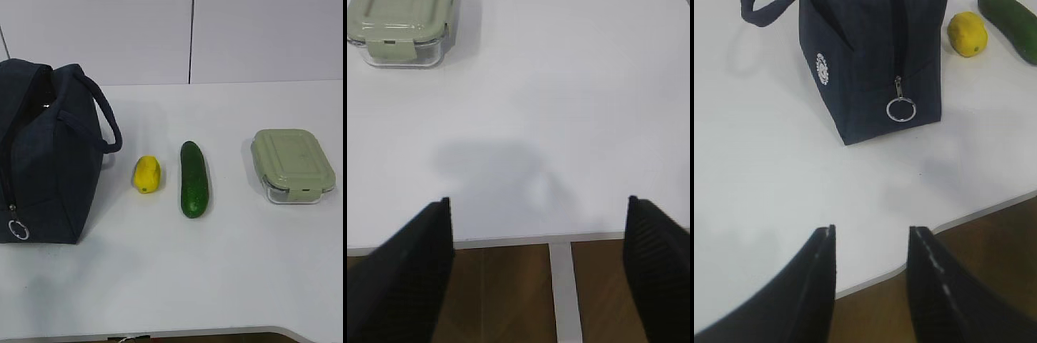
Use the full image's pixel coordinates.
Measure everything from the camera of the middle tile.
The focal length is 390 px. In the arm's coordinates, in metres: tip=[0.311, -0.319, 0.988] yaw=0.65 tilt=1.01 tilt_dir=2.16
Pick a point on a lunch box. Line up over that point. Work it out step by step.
Lunch box: pixel (401, 17)
Going straight down, the gripper lands at: (511, 325)
Offset right in the image: about -0.113 m
Offset up in the image: about 0.269 m
Image right, in the arm's axes = (cos(yaw), sin(yaw)) = (cos(0.65), sin(0.65)) = (0.796, 0.605)
Image up, in the arm's axes = (-sin(yaw), cos(yaw)) = (-0.605, 0.796)
Move = offset right * image right + offset up * image up = -0.113 * (0.796, 0.605) + 0.269 * (-0.605, 0.796) = (-0.253, 0.146) m
Goal = tip + move = (0.311, -0.319) + (-0.253, 0.146) = (0.058, -0.173) m
Length of the move = sqrt((-0.253)^2 + 0.146^2) = 0.292 m
Lined up to begin with (within 0.02 m)? 0.292 >= 0.02, so no
